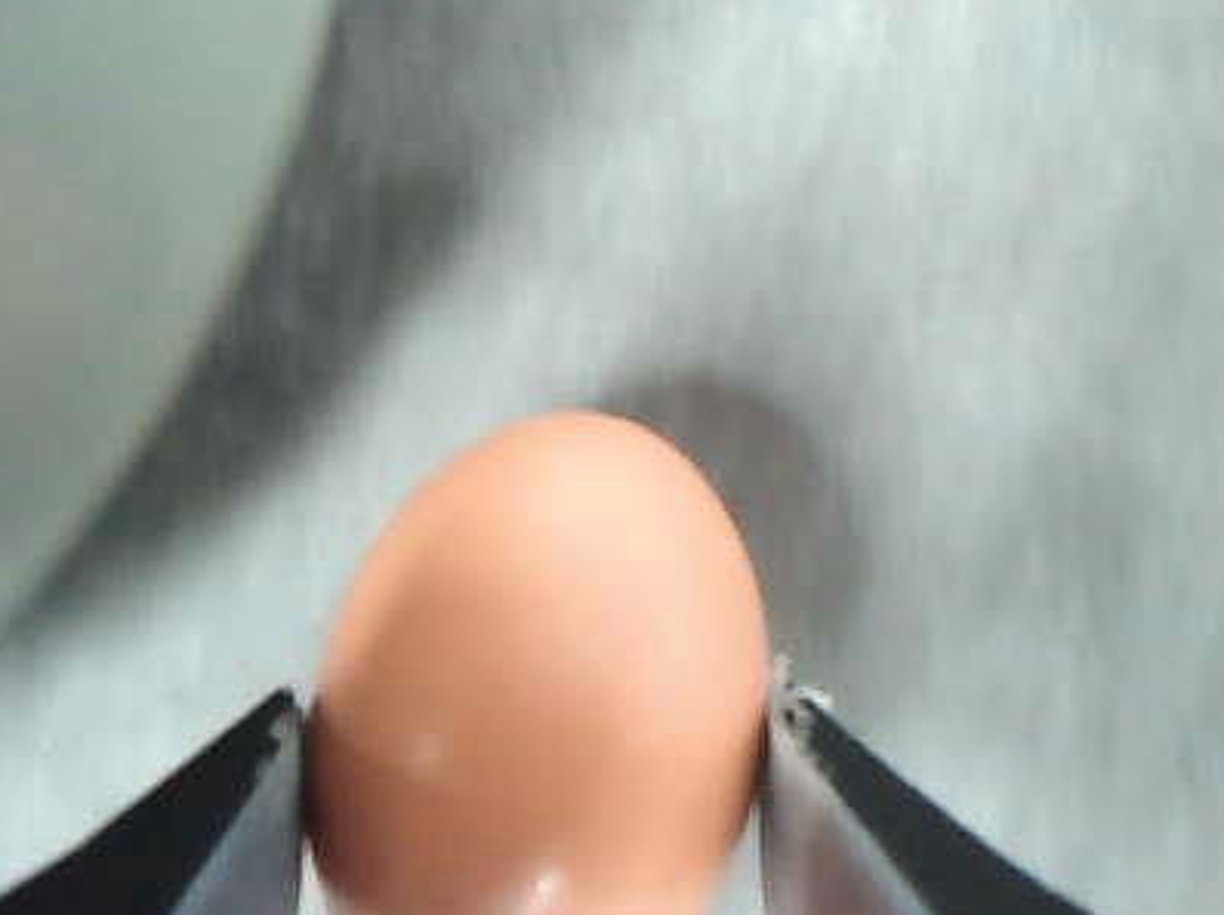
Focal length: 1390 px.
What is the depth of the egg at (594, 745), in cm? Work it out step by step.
True size ≈ 3.9 cm
Edges: (323, 678), (754, 785)
Apparent size = √((754 − 323)² + (785 − 678)²) = 444 px
Depth = focal length × true size / apparent size = 1390 × 3.9 / 444 = 12.2 cm
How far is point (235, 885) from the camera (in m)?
0.105
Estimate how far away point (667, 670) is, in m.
0.115
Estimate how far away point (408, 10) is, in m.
0.166
